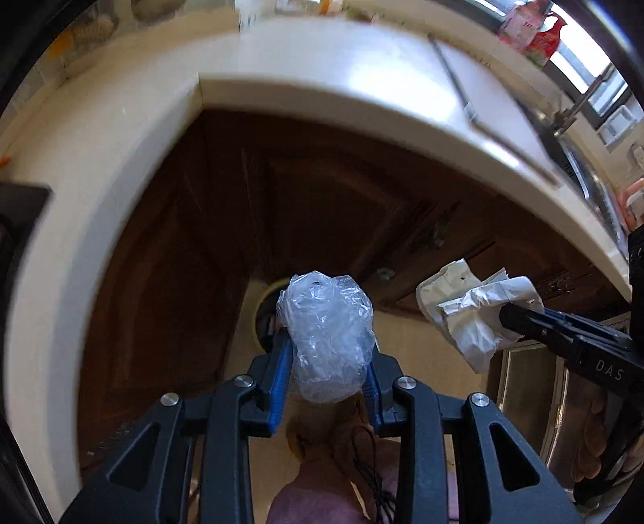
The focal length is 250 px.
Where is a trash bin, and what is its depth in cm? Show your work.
Pixel: (264, 315)
Endpoints: (259, 344), (276, 281)
Size in the image = sqrt((276 - 259)^2 + (344 - 281)^2) = 65 px
Real size: about 17.4 cm
Depth = focal length * real size / size in the image = 250 * 17.4 / 65 = 66.9 cm
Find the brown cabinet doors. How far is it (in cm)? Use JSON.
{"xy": [305, 201], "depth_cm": 36.3}
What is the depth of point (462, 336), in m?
0.151
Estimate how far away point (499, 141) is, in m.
0.201
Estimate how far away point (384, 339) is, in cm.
85.7
